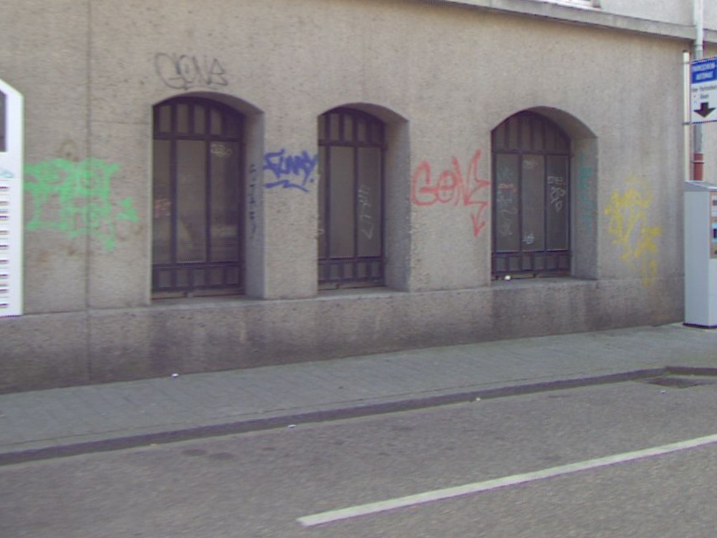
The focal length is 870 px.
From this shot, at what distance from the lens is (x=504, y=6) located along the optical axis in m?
9.39

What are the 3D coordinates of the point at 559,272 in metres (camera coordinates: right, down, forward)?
(2.32, 0.02, 10.66)

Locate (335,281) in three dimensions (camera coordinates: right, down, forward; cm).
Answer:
(-27, 12, 973)

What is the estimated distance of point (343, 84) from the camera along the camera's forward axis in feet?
27.6

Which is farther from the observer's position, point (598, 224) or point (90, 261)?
point (598, 224)

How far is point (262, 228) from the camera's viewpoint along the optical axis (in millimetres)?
7944

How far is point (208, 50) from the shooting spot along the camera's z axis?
748 centimetres

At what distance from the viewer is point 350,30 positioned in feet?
27.4

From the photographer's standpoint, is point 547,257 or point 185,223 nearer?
point 185,223

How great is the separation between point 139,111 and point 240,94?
3.23 feet

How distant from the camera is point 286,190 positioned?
26.5 ft

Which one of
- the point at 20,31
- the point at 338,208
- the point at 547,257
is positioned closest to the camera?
the point at 20,31

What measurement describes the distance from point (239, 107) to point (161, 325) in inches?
81.9

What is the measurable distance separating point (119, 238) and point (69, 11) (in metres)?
1.84

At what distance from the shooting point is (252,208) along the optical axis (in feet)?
26.0

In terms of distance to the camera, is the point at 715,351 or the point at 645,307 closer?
the point at 715,351

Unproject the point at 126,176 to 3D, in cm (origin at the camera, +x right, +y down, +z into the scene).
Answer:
(-195, -74, 708)

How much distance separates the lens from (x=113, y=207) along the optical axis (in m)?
7.04

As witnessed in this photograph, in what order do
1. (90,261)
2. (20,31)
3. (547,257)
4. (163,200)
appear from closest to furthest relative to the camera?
(20,31), (90,261), (163,200), (547,257)

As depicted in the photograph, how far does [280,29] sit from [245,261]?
2.10m

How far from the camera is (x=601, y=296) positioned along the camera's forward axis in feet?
35.3

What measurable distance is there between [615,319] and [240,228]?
5.01 meters

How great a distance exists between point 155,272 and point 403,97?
3.04 metres
